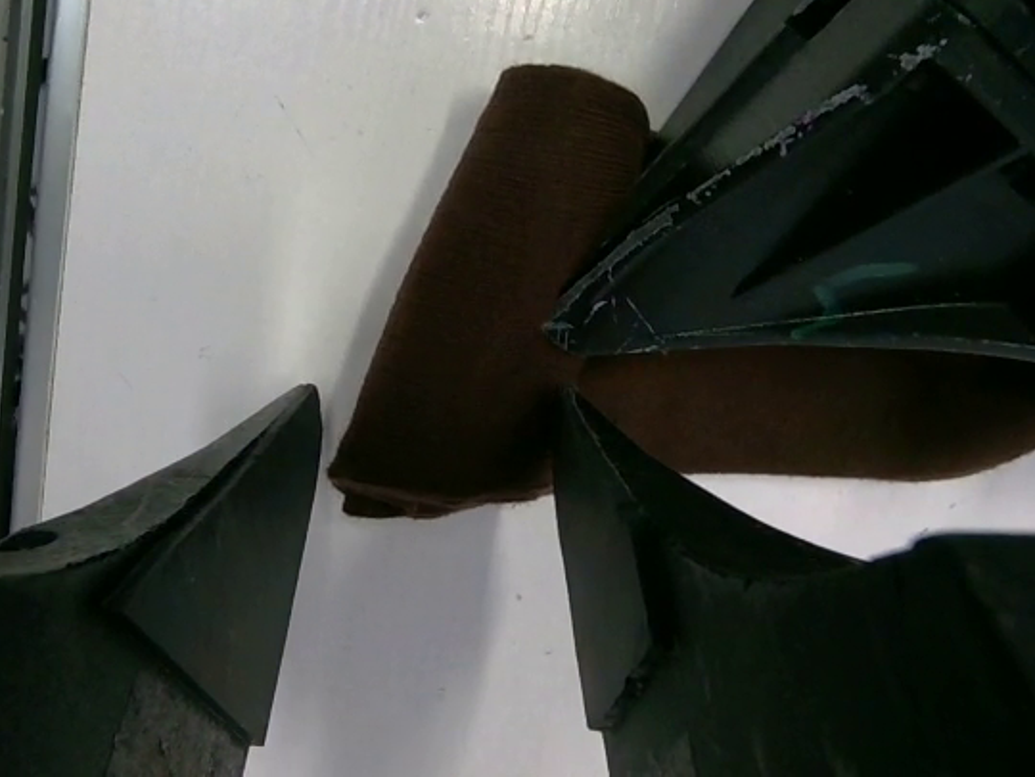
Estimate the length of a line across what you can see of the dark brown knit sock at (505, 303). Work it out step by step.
Real size ≈ 9.4 cm
Opposite edges: (424, 515), (594, 75)
Apparent size = √((594 - 424)² + (515 - 75)²) = 472 px
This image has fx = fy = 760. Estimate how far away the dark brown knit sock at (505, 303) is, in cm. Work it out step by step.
Depth = focal length × real size / apparent size = 760 × 9.4 / 472 = 15.1 cm
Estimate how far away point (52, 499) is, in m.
0.161
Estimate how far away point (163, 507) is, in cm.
8.7
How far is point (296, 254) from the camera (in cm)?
15.6
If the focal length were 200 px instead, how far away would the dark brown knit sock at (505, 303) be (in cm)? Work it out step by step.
Depth = focal length × real size / apparent size = 200 × 9.4 / 472 = 4.0 cm
